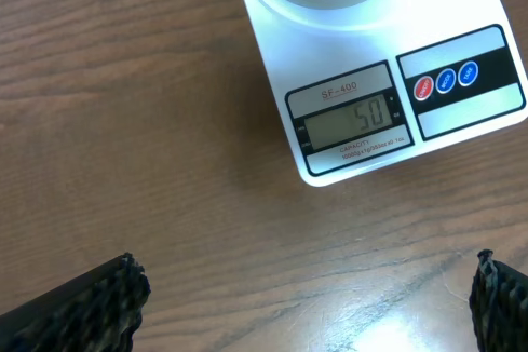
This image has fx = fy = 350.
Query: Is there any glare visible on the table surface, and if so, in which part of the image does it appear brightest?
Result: Yes, a bright glare is visible on the table near the bottom right of the image.
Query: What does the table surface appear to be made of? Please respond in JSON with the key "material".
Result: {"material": "wood"}
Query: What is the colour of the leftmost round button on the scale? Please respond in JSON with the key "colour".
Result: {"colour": "red"}
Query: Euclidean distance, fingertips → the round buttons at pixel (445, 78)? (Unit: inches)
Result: Roughly 6.6 inches.
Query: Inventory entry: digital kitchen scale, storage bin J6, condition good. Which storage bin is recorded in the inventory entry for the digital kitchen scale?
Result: Storage bin J6
